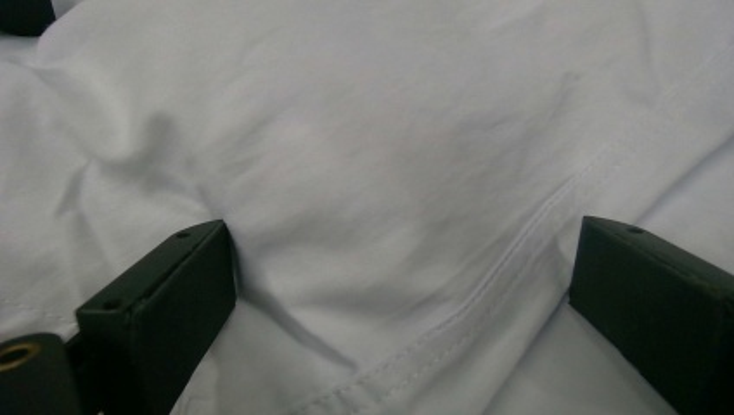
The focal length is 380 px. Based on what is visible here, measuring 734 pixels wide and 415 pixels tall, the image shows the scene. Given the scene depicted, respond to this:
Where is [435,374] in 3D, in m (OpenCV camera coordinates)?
(0.018, 0.041, 0.094)

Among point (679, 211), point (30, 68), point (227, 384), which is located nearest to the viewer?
point (227, 384)

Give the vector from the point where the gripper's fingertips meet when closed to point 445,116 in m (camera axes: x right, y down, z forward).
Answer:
(0.018, -0.039, 0.012)

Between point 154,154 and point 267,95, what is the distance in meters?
0.044

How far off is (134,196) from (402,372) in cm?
9.7

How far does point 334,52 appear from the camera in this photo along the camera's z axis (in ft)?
0.470

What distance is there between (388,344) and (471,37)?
0.379ft

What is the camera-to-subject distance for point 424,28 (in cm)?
14.6

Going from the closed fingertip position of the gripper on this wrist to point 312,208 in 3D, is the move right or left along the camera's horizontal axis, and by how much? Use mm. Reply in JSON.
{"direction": "left", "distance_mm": 25}

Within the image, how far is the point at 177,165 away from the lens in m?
0.128

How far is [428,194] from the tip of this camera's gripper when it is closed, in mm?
16

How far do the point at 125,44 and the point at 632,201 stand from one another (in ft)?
0.628

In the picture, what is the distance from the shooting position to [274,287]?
0.094 meters

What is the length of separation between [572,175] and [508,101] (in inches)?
1.26

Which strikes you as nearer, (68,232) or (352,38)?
(68,232)

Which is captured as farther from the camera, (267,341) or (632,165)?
(632,165)

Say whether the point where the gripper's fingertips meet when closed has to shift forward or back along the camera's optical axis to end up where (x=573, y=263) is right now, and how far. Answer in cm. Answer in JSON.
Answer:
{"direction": "back", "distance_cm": 2.0}

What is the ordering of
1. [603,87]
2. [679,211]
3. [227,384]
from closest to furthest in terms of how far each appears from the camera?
[227,384]
[679,211]
[603,87]

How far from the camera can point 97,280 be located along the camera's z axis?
0.098 meters

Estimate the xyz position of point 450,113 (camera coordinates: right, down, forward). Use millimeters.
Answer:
(28, -32, 125)

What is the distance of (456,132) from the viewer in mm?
122

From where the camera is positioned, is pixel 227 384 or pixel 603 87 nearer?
pixel 227 384

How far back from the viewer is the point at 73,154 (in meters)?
0.132

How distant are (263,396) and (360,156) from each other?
73 mm

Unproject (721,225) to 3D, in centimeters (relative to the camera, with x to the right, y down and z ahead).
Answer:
(9.8, 0.5, 10.3)

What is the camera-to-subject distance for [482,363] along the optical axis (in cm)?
9.5

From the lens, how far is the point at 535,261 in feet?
0.323
